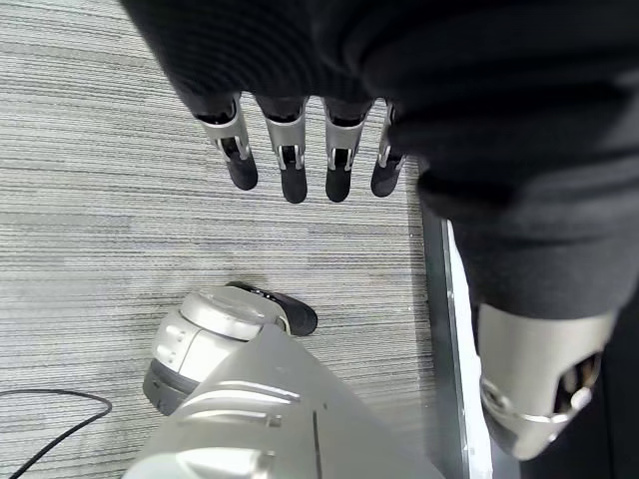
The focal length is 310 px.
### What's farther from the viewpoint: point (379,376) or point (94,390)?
point (379,376)

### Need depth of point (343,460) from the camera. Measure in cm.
8.3

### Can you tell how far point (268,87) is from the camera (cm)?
7.6

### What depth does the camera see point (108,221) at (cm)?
49.7

